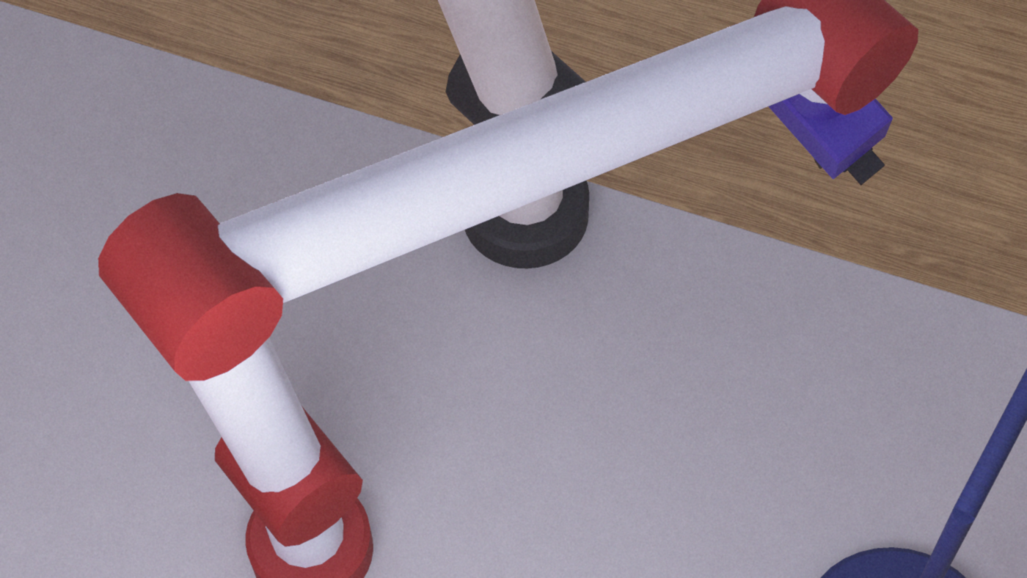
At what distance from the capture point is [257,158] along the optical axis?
1.45 meters

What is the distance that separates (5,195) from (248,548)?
1.274 ft

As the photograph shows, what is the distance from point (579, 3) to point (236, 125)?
3.461 feet

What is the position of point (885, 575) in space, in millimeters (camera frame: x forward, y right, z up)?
(1248, 258, -199)

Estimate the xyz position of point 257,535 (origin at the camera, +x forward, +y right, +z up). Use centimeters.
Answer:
(125.2, -17.9, -17.1)

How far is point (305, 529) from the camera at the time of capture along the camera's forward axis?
1153 millimetres

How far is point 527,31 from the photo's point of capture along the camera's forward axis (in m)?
1.17

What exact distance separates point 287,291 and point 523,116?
0.16m

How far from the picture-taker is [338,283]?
1394mm

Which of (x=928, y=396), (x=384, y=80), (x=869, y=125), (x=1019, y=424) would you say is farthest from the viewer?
(x=384, y=80)

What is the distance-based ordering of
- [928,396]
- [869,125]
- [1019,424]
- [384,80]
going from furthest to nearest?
[384,80], [928,396], [869,125], [1019,424]

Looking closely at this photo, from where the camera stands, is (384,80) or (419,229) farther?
(384,80)

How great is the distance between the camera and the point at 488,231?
4.509ft

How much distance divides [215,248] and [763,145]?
150.0 centimetres

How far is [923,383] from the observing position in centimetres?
134.3

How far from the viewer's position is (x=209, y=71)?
1499 mm

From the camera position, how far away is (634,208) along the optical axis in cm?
142.4

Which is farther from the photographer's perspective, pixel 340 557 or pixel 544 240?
pixel 544 240

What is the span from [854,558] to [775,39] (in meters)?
0.41

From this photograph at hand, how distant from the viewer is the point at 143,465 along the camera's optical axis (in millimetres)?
1318

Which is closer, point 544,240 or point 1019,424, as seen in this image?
point 1019,424

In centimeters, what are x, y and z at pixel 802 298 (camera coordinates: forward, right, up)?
(138.1, 22.2, -0.7)

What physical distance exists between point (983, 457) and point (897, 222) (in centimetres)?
138.4
